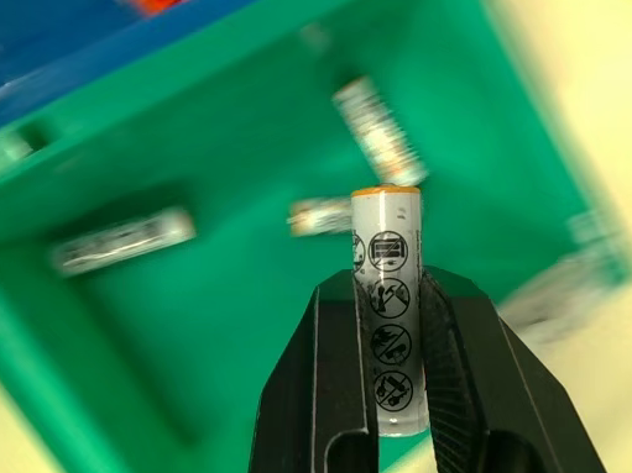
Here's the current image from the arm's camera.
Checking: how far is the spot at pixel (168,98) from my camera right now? It's 11.9 cm away.
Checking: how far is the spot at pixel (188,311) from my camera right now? It's 19.0 cm away.
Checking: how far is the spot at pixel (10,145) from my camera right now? It's 10.7 cm away.
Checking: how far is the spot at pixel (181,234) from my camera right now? It's 18.0 cm away.
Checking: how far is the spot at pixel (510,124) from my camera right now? It's 15.3 cm away.
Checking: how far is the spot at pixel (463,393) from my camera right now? It's 6.3 cm away.
